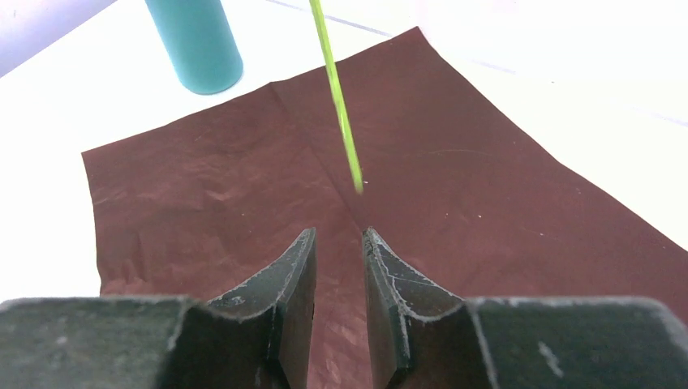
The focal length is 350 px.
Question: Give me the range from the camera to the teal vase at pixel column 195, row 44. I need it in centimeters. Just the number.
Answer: 45.0

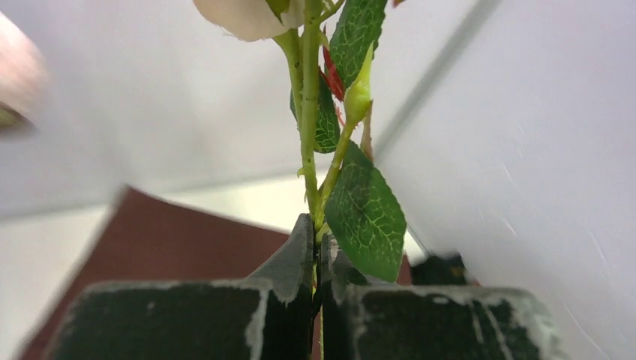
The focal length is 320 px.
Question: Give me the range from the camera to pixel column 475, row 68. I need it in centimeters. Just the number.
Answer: 70.5

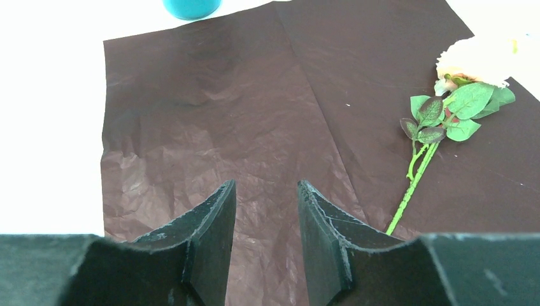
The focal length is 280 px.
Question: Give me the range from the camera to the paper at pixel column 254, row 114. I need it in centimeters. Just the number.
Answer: 35.3

